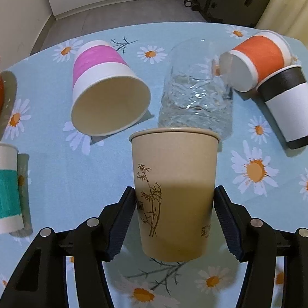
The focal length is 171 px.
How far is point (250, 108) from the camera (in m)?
0.206
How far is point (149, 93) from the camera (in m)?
0.146
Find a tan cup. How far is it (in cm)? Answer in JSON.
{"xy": [175, 197], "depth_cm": 9.7}
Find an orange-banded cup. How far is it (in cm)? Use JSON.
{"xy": [258, 59], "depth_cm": 16.2}
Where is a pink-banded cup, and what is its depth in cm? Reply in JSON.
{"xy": [106, 87], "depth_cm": 11.6}
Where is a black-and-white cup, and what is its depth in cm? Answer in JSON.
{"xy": [294, 106], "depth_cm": 15.6}
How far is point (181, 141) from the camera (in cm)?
9.7
